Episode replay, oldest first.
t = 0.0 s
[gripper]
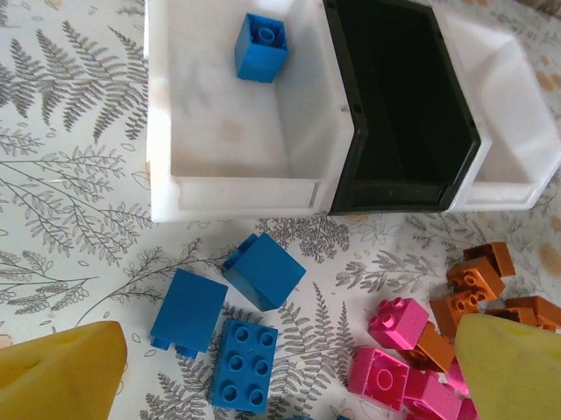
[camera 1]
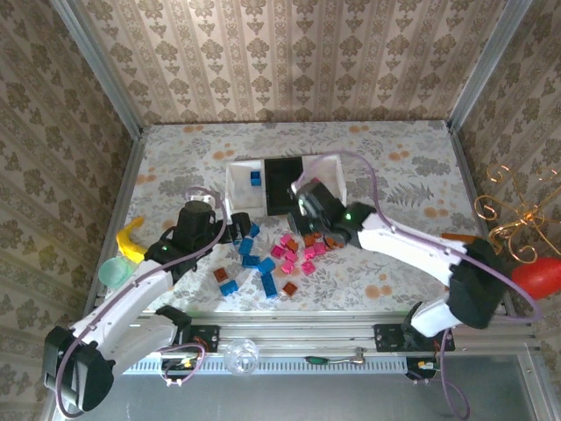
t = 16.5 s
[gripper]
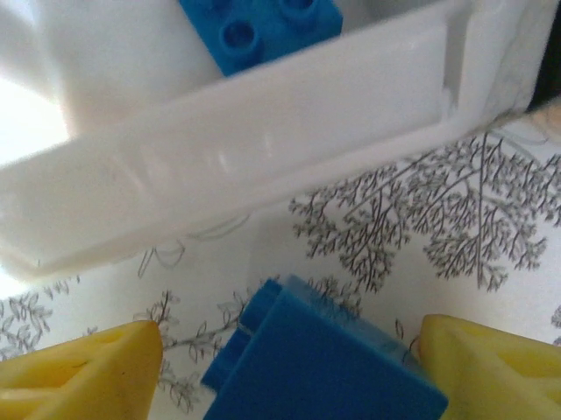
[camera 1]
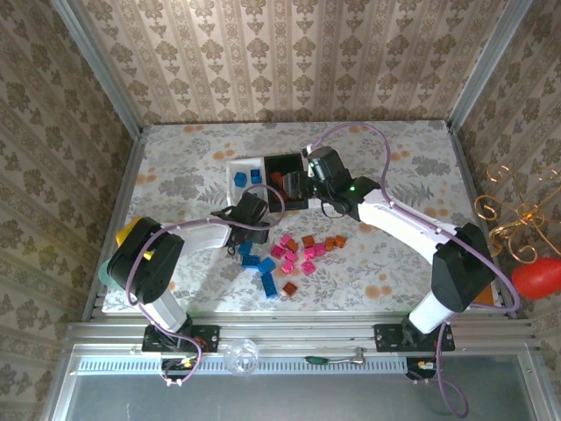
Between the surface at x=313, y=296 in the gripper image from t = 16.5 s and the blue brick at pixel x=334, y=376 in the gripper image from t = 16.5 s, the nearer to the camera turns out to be the blue brick at pixel x=334, y=376 in the gripper image from t = 16.5 s.
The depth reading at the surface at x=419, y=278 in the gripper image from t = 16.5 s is 3.8 inches.
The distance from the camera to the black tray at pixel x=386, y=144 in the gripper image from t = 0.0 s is 13.1 inches.
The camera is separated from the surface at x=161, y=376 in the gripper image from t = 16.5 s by 4.0 inches.
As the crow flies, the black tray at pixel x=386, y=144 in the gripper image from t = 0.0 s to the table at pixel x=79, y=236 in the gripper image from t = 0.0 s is 10.7 inches.
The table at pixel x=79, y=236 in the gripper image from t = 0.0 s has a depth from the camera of 8.2 inches.
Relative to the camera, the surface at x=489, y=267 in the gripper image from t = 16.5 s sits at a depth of 3.7 inches.
